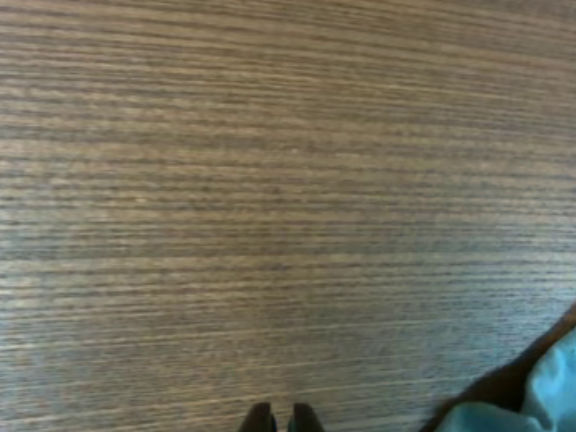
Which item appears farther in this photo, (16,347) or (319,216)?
(319,216)

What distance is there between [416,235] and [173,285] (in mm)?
63

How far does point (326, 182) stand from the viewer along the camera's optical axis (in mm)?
133

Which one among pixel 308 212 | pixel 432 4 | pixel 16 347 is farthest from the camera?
pixel 432 4

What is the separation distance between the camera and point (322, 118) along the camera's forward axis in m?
0.14

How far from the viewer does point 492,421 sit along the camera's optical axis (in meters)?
0.12

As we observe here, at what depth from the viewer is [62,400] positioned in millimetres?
109

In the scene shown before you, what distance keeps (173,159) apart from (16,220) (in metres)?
0.04

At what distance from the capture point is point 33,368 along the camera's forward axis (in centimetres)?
10.8

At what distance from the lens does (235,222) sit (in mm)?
125

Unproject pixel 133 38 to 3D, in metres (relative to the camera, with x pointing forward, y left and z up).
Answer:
(0.126, 0.037, 0.042)

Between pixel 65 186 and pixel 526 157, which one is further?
pixel 526 157

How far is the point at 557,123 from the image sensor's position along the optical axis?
0.16 meters

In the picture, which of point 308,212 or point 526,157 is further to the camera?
point 526,157

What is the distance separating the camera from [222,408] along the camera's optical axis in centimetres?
11.7

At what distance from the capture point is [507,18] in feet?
0.52

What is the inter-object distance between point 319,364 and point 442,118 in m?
0.07

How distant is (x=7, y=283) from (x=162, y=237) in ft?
0.11

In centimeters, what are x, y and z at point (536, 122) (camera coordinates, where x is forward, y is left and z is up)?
(15.4, -7.2, 2.7)

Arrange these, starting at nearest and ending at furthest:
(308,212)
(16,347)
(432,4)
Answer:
1. (16,347)
2. (308,212)
3. (432,4)

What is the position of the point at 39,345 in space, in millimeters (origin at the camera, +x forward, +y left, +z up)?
(110, 53, -27)
